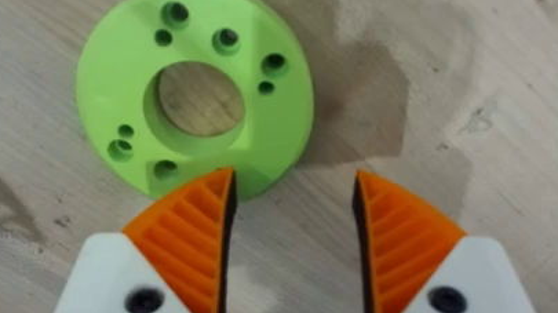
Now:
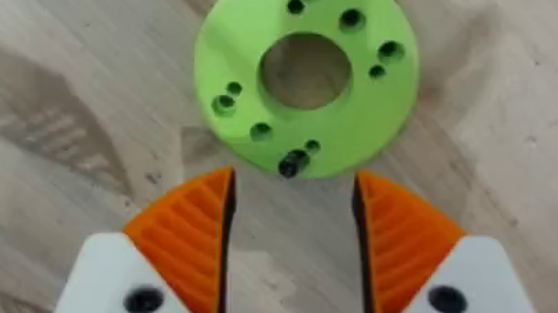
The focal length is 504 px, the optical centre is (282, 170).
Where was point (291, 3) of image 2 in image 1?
[158, 34]
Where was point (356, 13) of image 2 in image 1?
[229, 32]
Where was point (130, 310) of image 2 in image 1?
on the gripper
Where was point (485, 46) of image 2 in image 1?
[379, 57]
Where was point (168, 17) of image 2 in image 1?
[45, 58]
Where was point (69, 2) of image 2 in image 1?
out of view
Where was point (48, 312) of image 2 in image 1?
out of view
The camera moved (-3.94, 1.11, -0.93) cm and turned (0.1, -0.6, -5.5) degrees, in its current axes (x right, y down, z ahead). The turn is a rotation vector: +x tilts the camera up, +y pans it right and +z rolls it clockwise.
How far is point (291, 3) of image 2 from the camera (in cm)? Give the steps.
Match in image 1: (158, 34)
Lens distortion: small
With the camera's turn undone = (158, 34) rotated by (-0.1, 0.6, 5.5) degrees = (177, 24)
Shift in x = 177 - 291 = -114 px
Pixels from centre = 177 - 282 = -105 px
Depth = (focal length * move right - pixels from centre * move ahead) / shift = (504 * (-3.94) - (-105) * (-0.93)) / (-114) = (-1985.76 - 97.65) / (-114) = -2083.41 / (-114) = 18.3 cm
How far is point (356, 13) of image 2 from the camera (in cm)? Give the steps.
Match in image 1: (229, 32)
Lens distortion: small
With the camera's turn undone = (229, 32) rotated by (-0.1, 0.6, 5.5) degrees = (248, 29)
Shift in x = 248 - 356 = -108 px
Pixels from centre = 248 - 282 = -34 px
Depth = (focal length * move right - pixels from centre * move ahead) / shift = (504 * (-3.94) - (-34) * (-0.93)) / (-108) = (-1985.76 - 31.62) / (-108) = -2017.38 / (-108) = 18.7 cm
